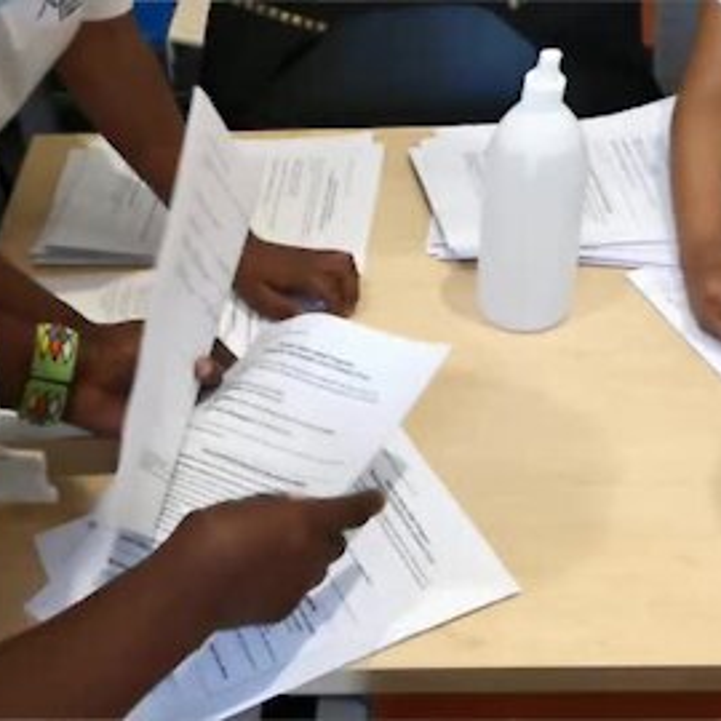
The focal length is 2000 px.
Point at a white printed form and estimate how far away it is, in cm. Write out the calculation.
Position in the image: (182, 311)
Edge pixels: (129, 530), (209, 102)
Size in the image = √((209 − 129)² + (530 − 102)²) = 435 px
True size ≈ 27.7 cm
Distance from the camera = focal length × true size / size in the image = 2000 × 27.7 / 435 = 127.4 cm
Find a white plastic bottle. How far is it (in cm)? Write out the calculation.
Position in the image: (532, 206)
Edge pixels: (522, 329), (548, 49)
Size in the image = √((548 − 522)² + (329 − 49)²) = 281 px
True size ≈ 21.0 cm
Distance from the camera = focal length × true size / size in the image = 2000 × 21.0 / 281 = 149.5 cm
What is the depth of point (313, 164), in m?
1.782
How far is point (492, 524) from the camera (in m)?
1.395
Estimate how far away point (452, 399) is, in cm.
149.9
